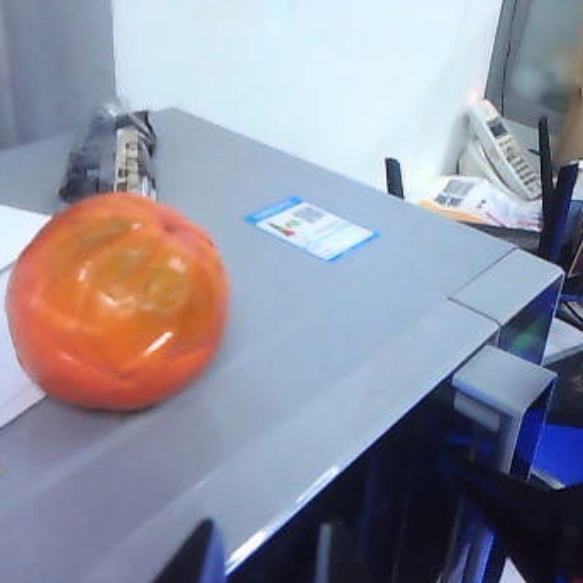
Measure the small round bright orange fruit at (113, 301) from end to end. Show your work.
Physical size ≈ 7.3 cm
Edges: (7, 301), (226, 301)
Size in pixels = 226 - 7 = 219 px
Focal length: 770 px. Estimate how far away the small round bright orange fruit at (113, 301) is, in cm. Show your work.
Depth = focal length · physical size / size in pixels = 770 · 7.3 / 219 = 25.7 cm
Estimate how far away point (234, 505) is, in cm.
25.0
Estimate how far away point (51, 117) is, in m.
0.728
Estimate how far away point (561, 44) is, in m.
1.180
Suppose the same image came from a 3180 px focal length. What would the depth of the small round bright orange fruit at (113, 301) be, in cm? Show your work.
Depth = focal length · physical size / size in pixels = 3180 · 7.3 / 219 = 106.0 cm
